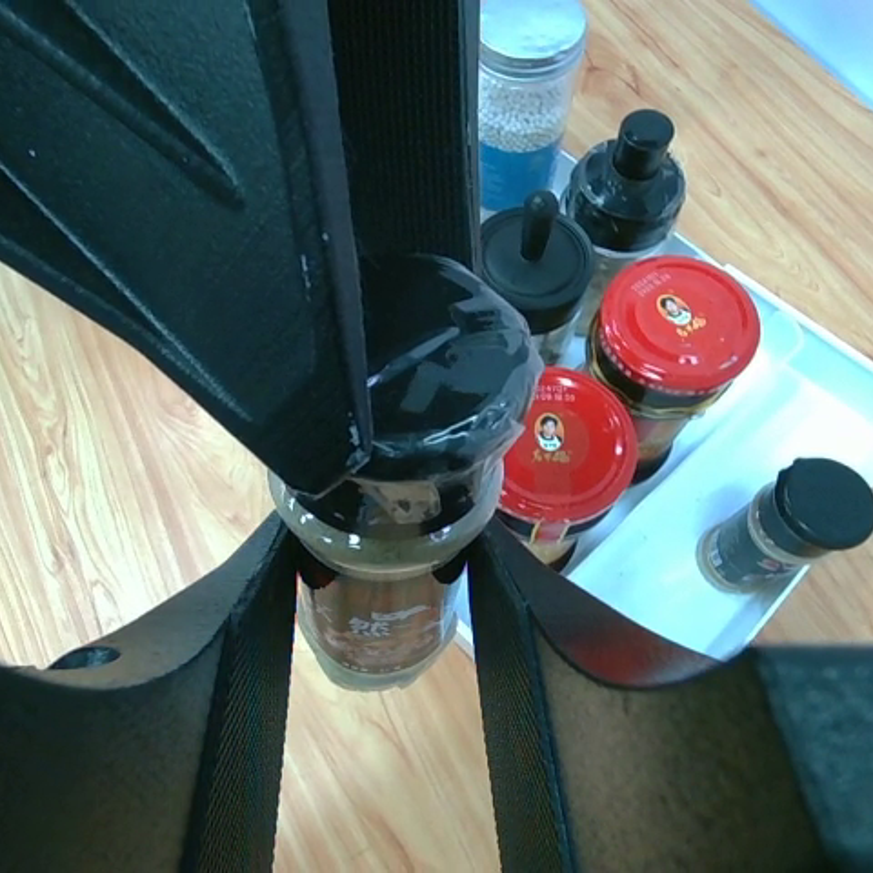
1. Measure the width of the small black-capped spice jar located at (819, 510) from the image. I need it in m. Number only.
0.040
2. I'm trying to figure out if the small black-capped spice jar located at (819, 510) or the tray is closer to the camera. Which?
small black-capped spice jar
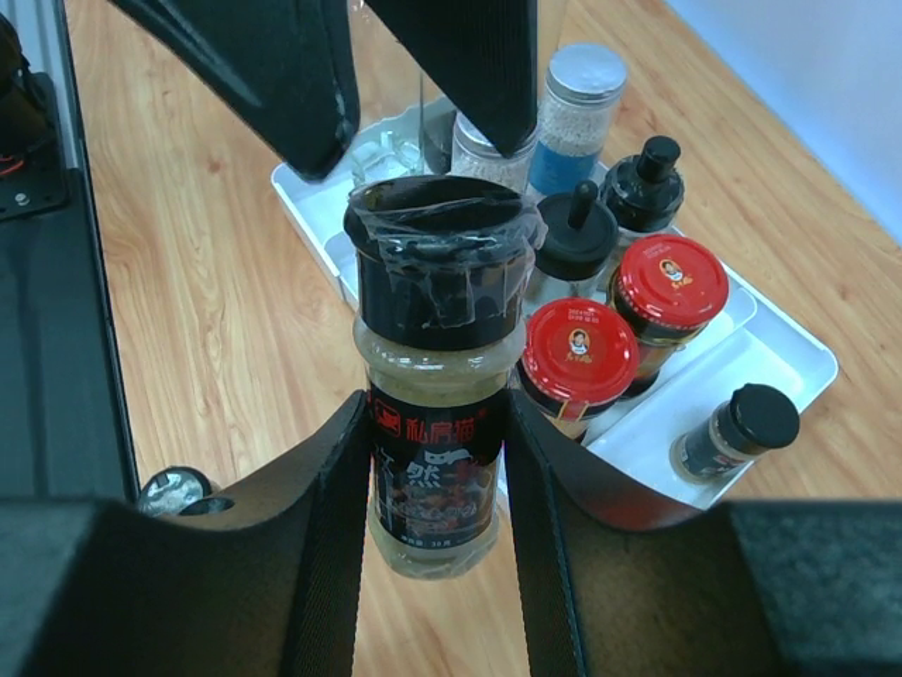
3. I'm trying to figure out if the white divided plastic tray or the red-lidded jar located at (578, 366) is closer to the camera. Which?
red-lidded jar
